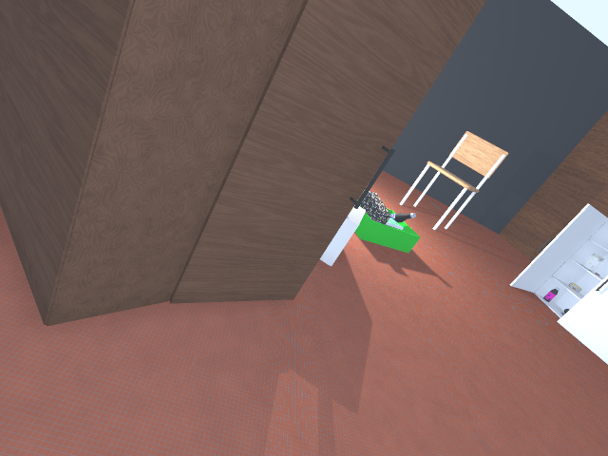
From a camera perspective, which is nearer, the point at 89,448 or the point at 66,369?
the point at 89,448

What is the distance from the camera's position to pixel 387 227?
5.924 feet

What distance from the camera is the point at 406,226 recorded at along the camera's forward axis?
6.746 feet

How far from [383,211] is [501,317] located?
0.888m

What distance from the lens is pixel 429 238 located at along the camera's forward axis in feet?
8.449

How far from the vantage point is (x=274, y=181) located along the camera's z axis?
2.305 ft

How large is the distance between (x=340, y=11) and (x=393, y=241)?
147.7 centimetres

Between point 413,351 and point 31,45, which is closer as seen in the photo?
point 31,45

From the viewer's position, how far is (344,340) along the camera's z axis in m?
0.979

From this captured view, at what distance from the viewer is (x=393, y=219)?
79.74 inches

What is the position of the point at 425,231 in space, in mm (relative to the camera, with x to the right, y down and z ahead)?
(984, 27, 2714)

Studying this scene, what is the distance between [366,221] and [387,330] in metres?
0.741

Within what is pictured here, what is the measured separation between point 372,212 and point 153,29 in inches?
61.36

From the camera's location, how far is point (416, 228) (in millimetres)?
2647

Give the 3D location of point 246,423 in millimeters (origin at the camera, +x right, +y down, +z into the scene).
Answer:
(-107, 364, 623)

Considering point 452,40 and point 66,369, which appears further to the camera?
point 452,40

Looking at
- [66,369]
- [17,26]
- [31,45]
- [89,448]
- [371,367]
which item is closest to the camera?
[89,448]

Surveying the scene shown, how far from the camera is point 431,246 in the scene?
2.409 metres

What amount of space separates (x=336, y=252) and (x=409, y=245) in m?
0.816

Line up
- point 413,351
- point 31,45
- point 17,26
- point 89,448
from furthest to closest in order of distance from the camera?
point 413,351 > point 17,26 > point 31,45 > point 89,448

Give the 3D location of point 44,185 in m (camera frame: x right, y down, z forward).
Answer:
(-0.448, -0.073, 0.576)

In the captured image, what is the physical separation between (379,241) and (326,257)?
0.614m

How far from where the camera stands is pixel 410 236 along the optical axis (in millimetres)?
1917
